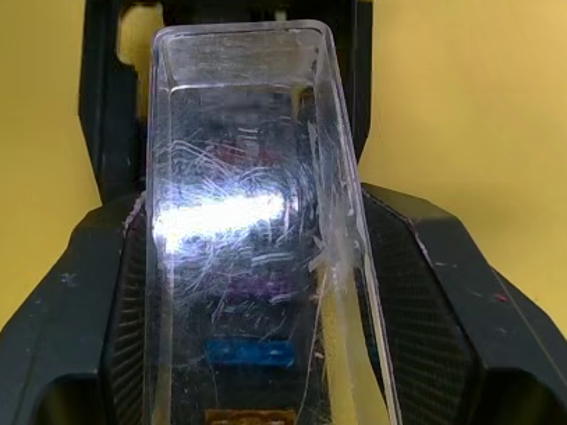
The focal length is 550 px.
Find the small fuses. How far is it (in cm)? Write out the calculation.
Pixel: (251, 356)
Endpoints: (206, 350), (292, 353)
Size in the image = sqrt((292 - 206)^2 + (353 - 350)^2) = 86 px
Actual size ≈ 1.4 cm
Depth = focal length * actual size / size in the image = 550 * 1.4 / 86 = 9.0 cm
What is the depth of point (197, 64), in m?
0.12
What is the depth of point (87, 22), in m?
0.14
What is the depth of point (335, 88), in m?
0.11
